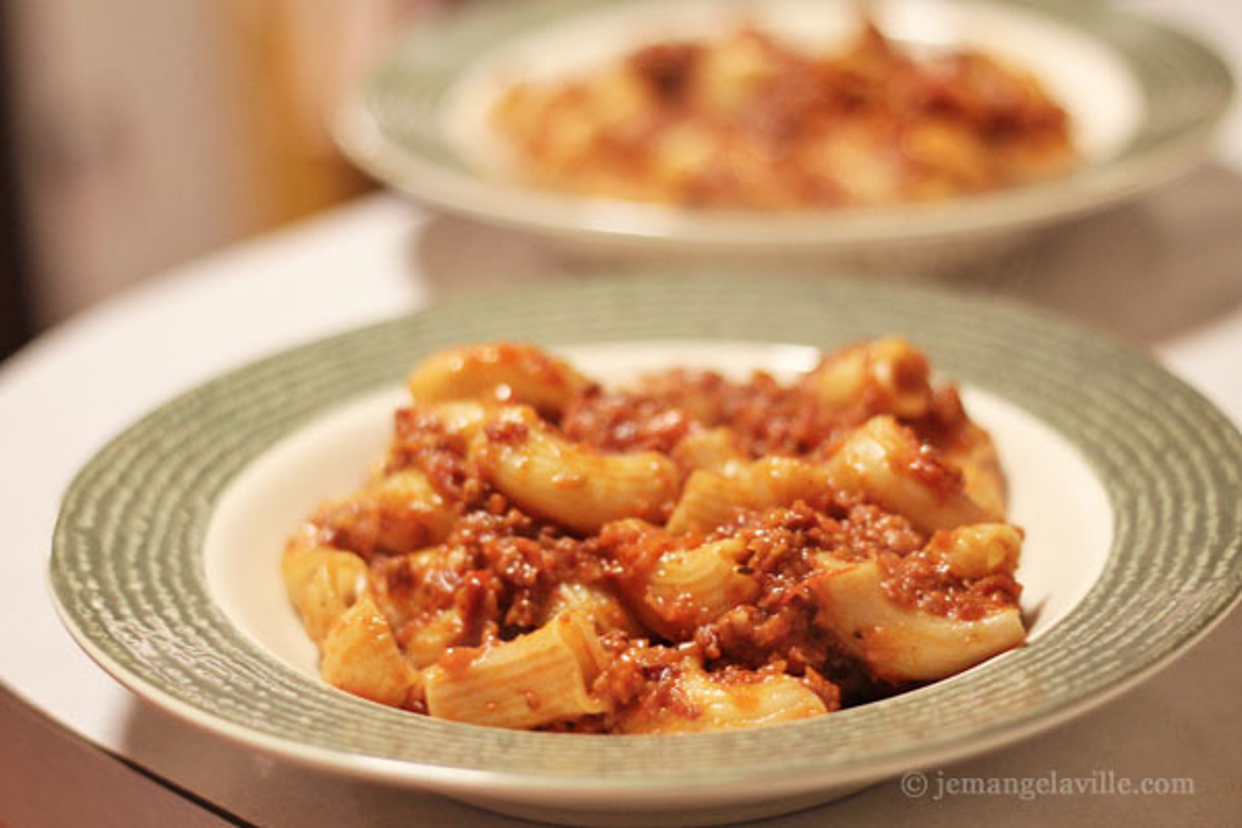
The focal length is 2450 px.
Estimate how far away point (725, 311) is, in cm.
64.7
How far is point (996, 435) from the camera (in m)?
0.577
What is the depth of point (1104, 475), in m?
0.543
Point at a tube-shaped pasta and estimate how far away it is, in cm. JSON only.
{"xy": [905, 628], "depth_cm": 49.1}
